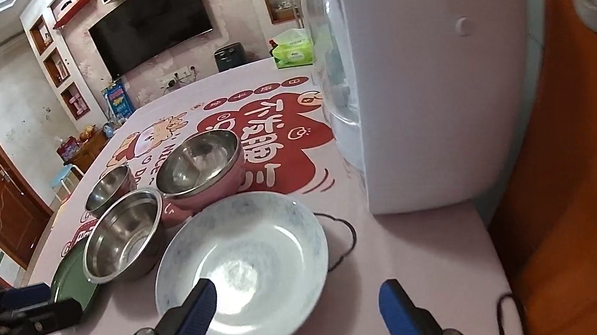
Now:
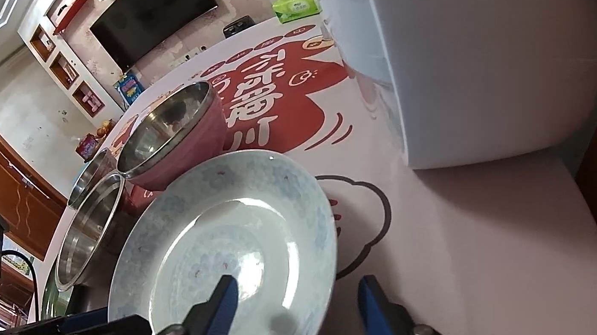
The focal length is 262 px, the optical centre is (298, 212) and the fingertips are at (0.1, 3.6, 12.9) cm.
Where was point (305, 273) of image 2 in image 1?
[306, 268]
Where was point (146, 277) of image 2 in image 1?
[184, 272]
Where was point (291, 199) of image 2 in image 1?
[297, 225]
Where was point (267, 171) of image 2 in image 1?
[281, 207]
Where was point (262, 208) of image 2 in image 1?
[275, 230]
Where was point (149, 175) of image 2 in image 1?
[190, 200]
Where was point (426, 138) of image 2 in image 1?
[381, 198]
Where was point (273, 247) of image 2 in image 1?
[284, 253]
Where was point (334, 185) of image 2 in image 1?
[321, 219]
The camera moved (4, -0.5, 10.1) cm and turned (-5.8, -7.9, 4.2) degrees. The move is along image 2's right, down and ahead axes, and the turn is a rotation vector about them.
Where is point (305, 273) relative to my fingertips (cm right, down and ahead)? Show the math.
Same point in image 1: (306, 268)
Lens distortion: small
Corrected for the turn = (306, 268) rotated by (5.8, 7.9, -4.2) degrees = (345, 239)
Disparity in x = 345 - 305 = 40 px
Pixels from centre = 345 - 298 = 47 px
Depth = (focal length · move right - pixels from centre · move ahead) / disparity = (262 · 4 - 47 · 10.1) / 40 = (1048 - 474.7) / 40 = 573.3 / 40 = 14.3 cm
Right of the camera = (x - centre x) · depth / focal length = (305 - 298) · 14.3 / 262 = 0.4 cm
Down from the camera = (y - centre y) · depth / focal length = (273 - 212) · 14.3 / 262 = 3.3 cm
Offset = (right, down, depth) - fingertips = (0.4, 3.3, 14.3) - (0.1, 3.6, 12.9) = (0.3, -0.3, 1.4) cm
Would closing now pinch that exact spot? maybe
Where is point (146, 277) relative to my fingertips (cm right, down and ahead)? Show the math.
Same point in image 1: (184, 272)
Lens distortion: too large to triangulate
Estimated depth ≈ 18.0 cm
Right of the camera ≈ -12.2 cm
Down from the camera ≈ 5.2 cm
Offset = (right, down, depth) - fingertips = (-12.2, 5.2, 18.0) - (0.1, 3.6, 12.9) = (-12.3, 1.6, 5.1) cm
Would closing now pinch that exact spot? no
